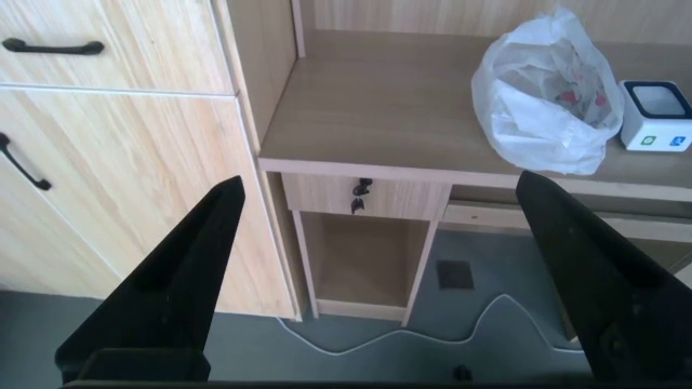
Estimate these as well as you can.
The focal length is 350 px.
depth check: the point at [290, 339] vs the point at [411, 212], which is farther
Answer: point at [290, 339]
depth from camera for the point at [266, 62]
Measure in meters. Digits only.
Answer: 0.541
What's the additional depth of the point at [65, 270] compared with the point at [508, 139], in meters? Digits only.
Answer: 0.351
Estimate the distance from the camera to the point at [137, 111]. Measure in meters. Digits only.
Answer: 0.483
Give the depth of the point at [45, 83] relative to the camera. Measure in meters. Digits only.
Answer: 0.464
